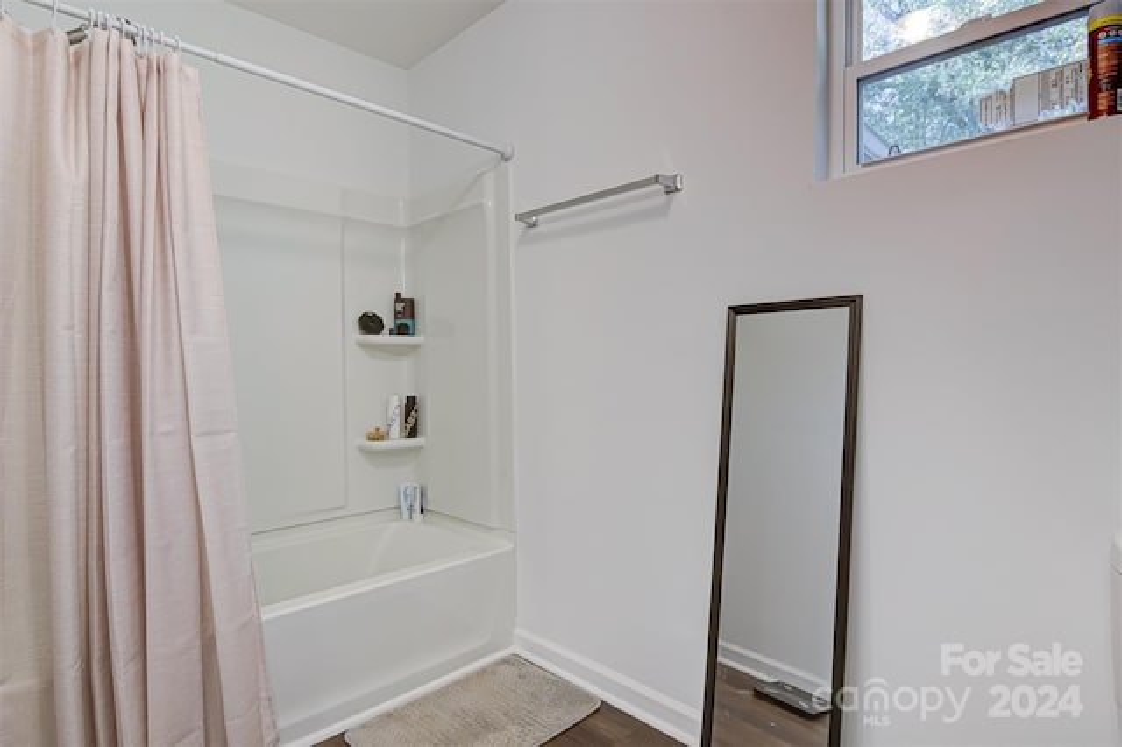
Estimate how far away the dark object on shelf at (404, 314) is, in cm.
297.9
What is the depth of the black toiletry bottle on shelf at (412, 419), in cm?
297.7
